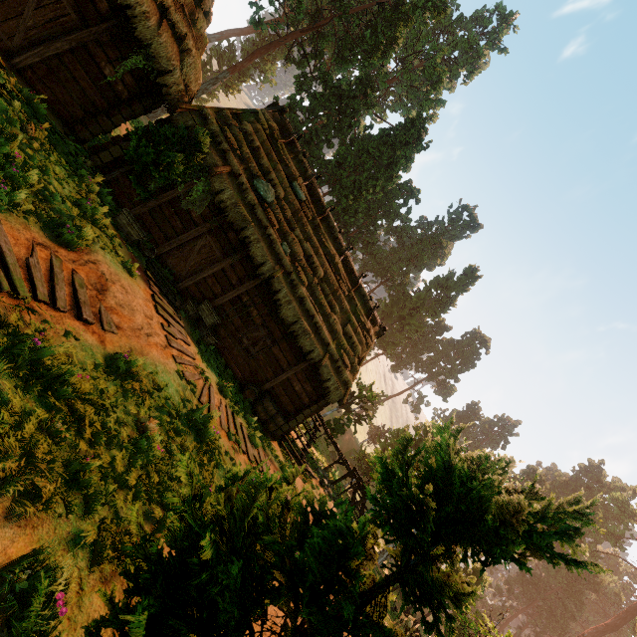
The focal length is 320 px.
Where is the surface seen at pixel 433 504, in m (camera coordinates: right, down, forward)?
(0.42, 0.67, 1.15)

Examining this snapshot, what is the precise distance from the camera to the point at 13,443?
127 inches

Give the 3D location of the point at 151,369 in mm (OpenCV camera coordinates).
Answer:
(-3419, 1051, 6531)

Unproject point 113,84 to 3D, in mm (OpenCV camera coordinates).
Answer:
(-6146, -7043, 9570)

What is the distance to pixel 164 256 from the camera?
11.5m

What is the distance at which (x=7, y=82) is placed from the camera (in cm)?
690

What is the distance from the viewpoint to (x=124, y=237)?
9156mm

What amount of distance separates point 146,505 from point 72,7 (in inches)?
450

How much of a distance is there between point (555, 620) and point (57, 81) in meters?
75.6

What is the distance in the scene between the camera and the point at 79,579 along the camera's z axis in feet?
10.3

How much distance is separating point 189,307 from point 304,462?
33.1 feet

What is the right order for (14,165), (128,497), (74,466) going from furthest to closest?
1. (14,165)
2. (128,497)
3. (74,466)

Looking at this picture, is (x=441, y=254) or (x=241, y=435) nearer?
(x=241, y=435)

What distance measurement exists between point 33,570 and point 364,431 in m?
74.1

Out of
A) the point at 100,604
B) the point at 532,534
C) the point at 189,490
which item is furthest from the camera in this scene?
the point at 100,604

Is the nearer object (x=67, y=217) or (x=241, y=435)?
(x=67, y=217)

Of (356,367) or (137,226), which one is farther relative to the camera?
(356,367)

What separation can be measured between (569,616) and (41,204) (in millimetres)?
74947

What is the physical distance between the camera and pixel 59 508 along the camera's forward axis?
337 cm

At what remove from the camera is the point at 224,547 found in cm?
143

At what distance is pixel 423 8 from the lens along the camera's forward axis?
35906mm

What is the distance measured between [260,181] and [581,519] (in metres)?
13.0

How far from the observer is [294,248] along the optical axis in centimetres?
1341
